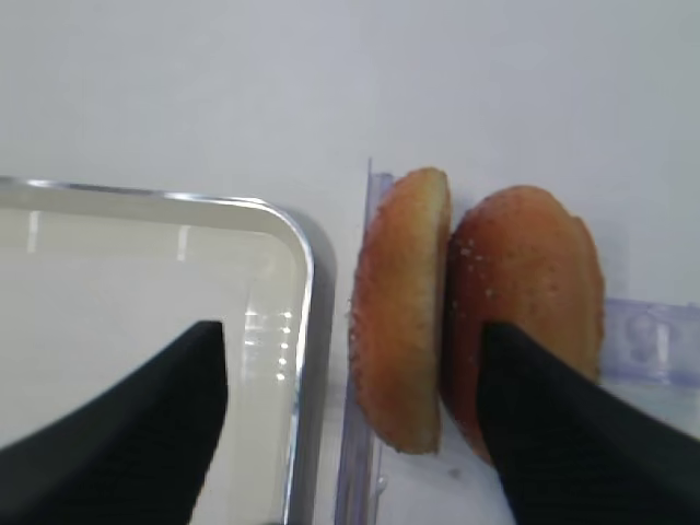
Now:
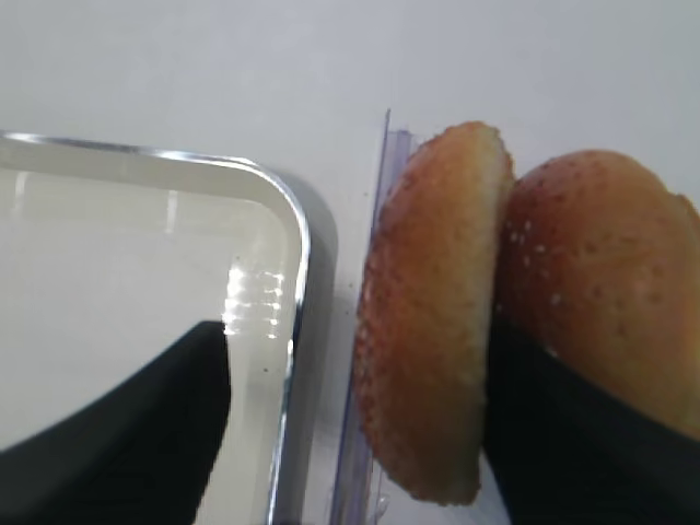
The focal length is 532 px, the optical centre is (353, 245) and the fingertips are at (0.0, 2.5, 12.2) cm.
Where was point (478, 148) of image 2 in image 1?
[427, 186]
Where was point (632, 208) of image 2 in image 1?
[537, 226]
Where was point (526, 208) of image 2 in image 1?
[470, 230]
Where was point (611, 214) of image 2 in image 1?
[523, 231]
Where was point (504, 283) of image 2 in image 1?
[456, 284]
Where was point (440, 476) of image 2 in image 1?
[410, 423]
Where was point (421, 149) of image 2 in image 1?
[390, 188]
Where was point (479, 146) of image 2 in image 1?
[429, 185]
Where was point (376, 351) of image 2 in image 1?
[362, 334]
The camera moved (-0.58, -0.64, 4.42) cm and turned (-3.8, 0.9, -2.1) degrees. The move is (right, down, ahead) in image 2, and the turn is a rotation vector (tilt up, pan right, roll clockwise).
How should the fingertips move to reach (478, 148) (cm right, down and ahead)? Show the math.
In image 1: (427, 186)
Lens distortion: small
Without the rotation = (427, 186) rotated by (3.8, -0.9, 2.1) degrees = (422, 153)
Parallax in x = 422 - 478 = -56 px
Pixels from centre = 422 - 353 = 69 px
Depth = (focal length * move right - pixels from centre * move ahead) / parallax = (532 * (-0.58) - 69 * 4.42) / (-56) = (-308.56 - 304.98) / (-56) = -613.54 / (-56) = 11.0 cm
Right of the camera = (x - centre x) * depth / focal length = (478 - 353) * 11.0 / 532 = 2.6 cm
Down from the camera = (y - centre y) * depth / focal length = (148 - 245) * 11.0 / 532 = -2.0 cm
From the fingertips = (right, down, depth) - fingertips = (2.6, -2.0, 11.0) - (0.0, 2.5, 12.2) = (2.6, -4.5, -1.2) cm
Between the fingers? no
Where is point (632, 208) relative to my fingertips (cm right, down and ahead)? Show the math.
In image 1: (537, 226)
Lens distortion: small
Without the rotation = (537, 226) rotated by (3.8, -0.9, 2.1) degrees = (530, 197)
Parallax in x = 530 - 632 = -102 px
Pixels from centre = 530 - 353 = 177 px
Depth = (focal length * move right - pixels from centre * move ahead) / parallax = (532 * (-0.58) - 177 * 4.42) / (-102) = (-308.56 - 782.34) / (-102) = -1090.9 / (-102) = 10.7 cm
Right of the camera = (x - centre x) * depth / focal length = (632 - 353) * 10.7 / 532 = 5.6 cm
Down from the camera = (y - centre y) * depth / focal length = (208 - 245) * 10.7 / 532 = -0.7 cm
From the fingertips = (right, down, depth) - fingertips = (5.6, -0.7, 10.7) - (0.0, 2.5, 12.2) = (5.6, -3.2, -1.5) cm
Between the fingers? no
